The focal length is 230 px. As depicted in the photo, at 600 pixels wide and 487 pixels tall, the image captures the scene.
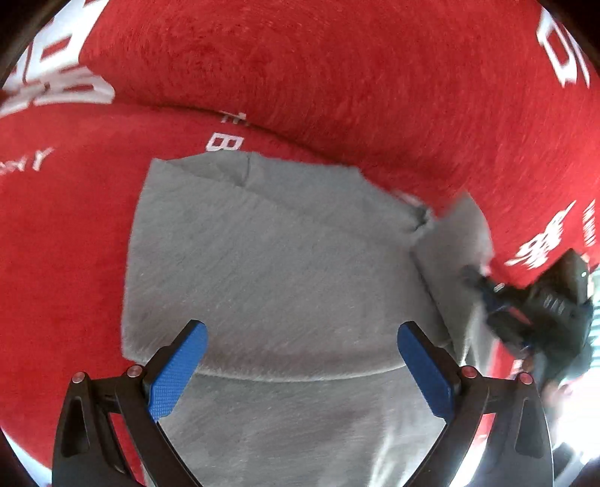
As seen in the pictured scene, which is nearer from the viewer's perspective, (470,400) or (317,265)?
(470,400)

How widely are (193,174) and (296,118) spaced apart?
107mm

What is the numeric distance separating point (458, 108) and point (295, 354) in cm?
24.3

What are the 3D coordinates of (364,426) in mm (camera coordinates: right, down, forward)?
(57, 158, 161)

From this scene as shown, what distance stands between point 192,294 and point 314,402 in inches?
4.73

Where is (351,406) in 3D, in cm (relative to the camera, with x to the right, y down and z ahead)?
(4.3, 13.0, 16.1)

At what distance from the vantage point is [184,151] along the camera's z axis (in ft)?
0.579

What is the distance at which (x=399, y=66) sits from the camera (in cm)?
11.9

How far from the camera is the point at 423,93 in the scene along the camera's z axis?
0.135 m

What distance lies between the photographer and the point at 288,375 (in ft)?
0.479

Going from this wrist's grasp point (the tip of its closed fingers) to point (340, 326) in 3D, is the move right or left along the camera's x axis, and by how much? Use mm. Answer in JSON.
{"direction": "right", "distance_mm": 31}

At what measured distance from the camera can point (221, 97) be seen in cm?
17.2

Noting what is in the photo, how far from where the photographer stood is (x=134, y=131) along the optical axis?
0.521 feet

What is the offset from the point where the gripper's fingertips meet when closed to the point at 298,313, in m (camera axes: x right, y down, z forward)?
(-0.002, 0.008, 0.031)

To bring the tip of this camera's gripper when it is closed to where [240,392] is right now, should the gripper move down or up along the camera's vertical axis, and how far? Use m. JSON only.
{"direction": "down", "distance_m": 0.058}

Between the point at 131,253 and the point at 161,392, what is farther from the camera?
the point at 131,253

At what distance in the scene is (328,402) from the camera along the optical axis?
15.4 cm

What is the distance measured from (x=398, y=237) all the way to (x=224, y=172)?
0.641 ft

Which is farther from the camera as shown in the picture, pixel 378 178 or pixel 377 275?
pixel 378 178

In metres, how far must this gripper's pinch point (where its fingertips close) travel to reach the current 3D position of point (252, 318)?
0.037

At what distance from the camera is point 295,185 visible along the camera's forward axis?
0.206 m

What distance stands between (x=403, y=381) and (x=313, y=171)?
0.756 feet

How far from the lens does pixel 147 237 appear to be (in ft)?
0.458

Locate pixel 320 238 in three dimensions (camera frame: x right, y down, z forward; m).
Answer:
(0.016, -0.012, 0.194)

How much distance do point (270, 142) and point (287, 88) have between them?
70 mm

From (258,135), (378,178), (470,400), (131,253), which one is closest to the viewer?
(470,400)

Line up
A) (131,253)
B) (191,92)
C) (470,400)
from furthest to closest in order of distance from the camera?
1. (191,92)
2. (131,253)
3. (470,400)
